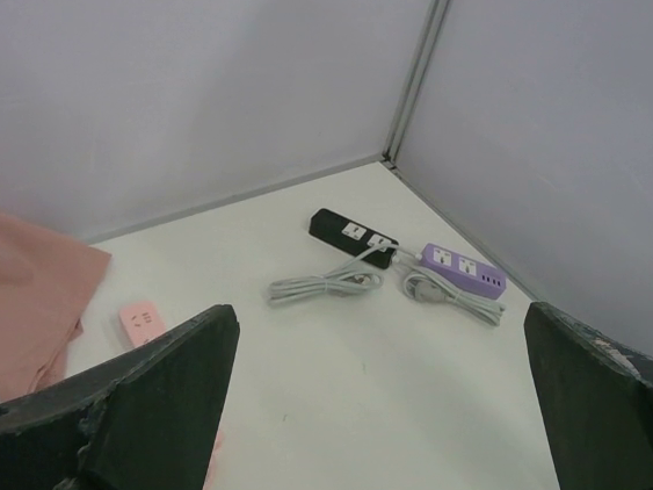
The picture puts the point at (650, 289) at a depth of 79.0 cm.
The real-world distance between the point at (201, 242) and the point at (269, 461) is approximately 37.5 cm.
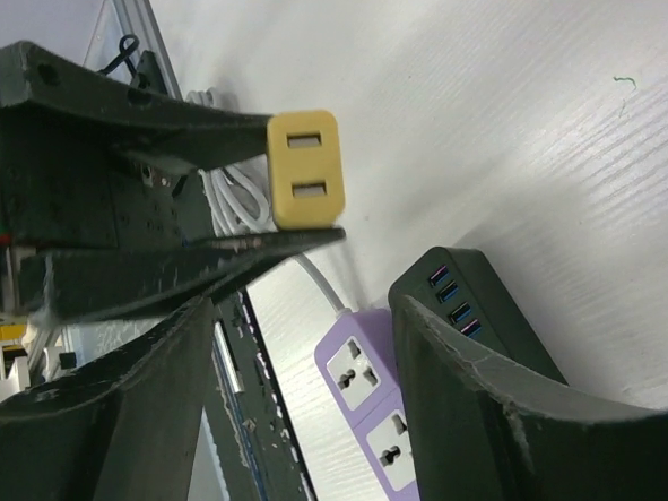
The picture puts the point at (642, 79) at a depth of 21.2 cm.
The real-world distance between the point at (445, 114) and the point at (335, 230) is approximately 12.2 cm.
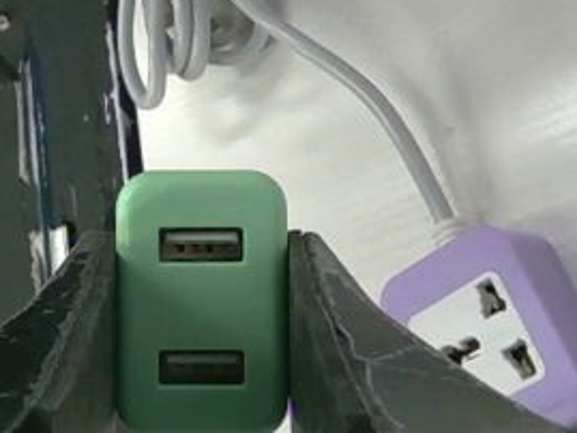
The picture puts the point at (239, 416) at a depth of 13.8 cm.
The real-world distance between the point at (97, 419) and the point at (239, 416) is approximately 4.4 cm.
